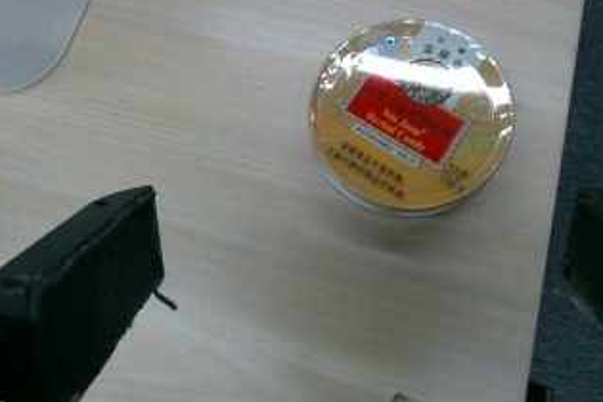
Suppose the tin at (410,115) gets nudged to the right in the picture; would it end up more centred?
no
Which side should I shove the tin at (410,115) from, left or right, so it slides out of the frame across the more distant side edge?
right
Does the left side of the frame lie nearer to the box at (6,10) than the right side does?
yes
